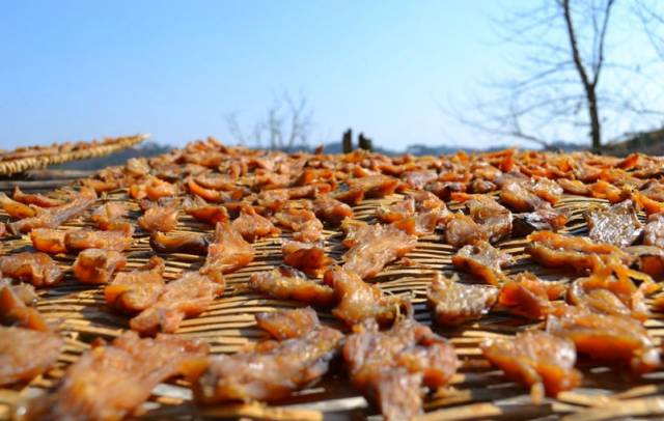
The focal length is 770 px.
Question: Depth of the translucent dried slice located at (269,369) from the viewer? Reply in plain English.
Answer: The camera is 34.3 cm from the translucent dried slice located at (269,369).

Question: Depth of the spot at (441,320) from the viewer? Reply in plain English.
Answer: 39.7 cm.

Question: Work out how far the spot at (393,359) is from the camera's viewpoint. Reply in plain English.
Answer: Roughly 34.7 cm from the viewpoint.

Question: Give the depth of the spot at (453,312) relative to the camera. Reply in plain English.
Answer: I'd say 39.6 cm.

Question: Depth reading at the spot at (284,357)? Reply in plain English.
Answer: About 35.2 cm.

Question: Compute the norm of the vector from the translucent dried slice located at (269,369) to the spot at (284,357). Reply in plain English.
Answer: Straight line: 1.2 cm.

